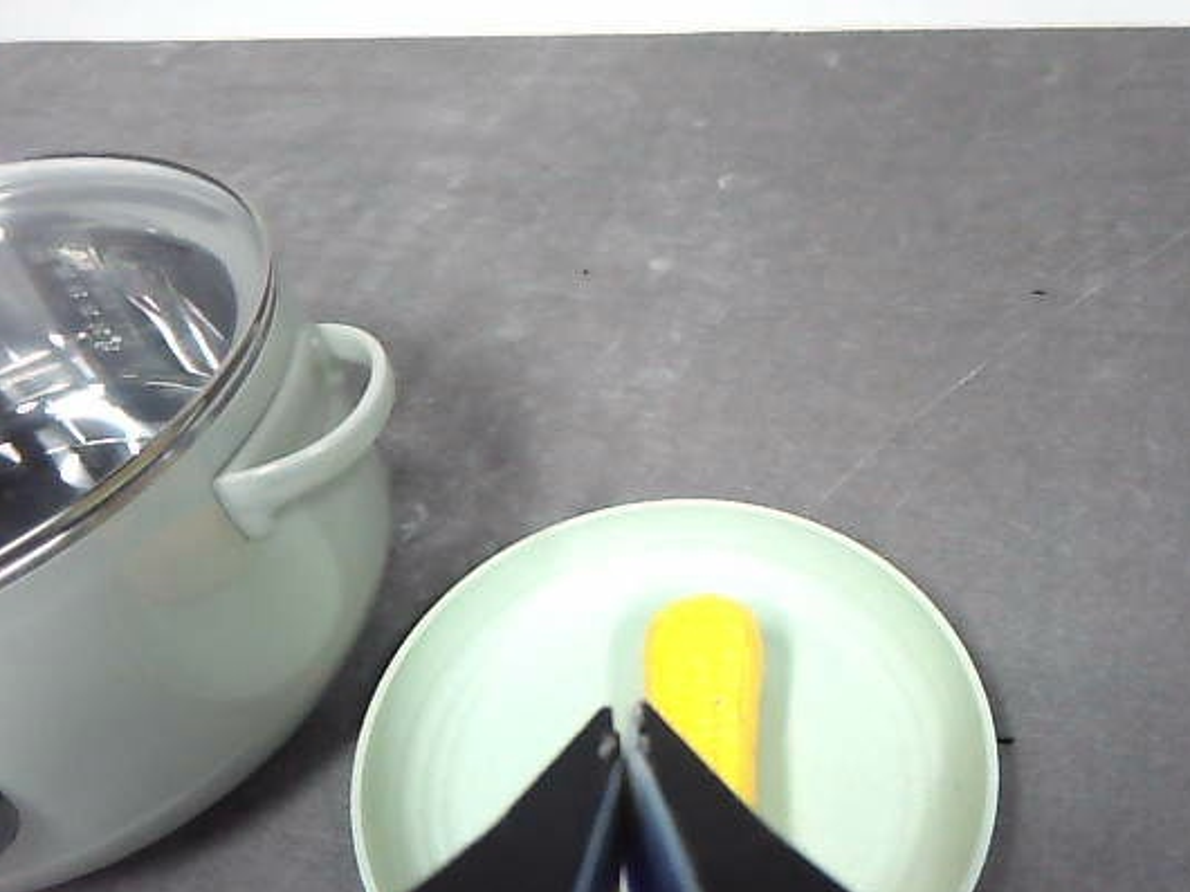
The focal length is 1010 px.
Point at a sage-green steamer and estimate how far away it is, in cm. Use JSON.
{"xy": [180, 607], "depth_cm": 28.4}
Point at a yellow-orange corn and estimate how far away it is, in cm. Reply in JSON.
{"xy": [706, 679], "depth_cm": 31.5}
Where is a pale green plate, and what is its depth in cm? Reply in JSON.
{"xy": [474, 675], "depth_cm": 36.7}
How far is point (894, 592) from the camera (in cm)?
34.9
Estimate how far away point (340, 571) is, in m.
0.339
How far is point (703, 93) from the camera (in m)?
0.668
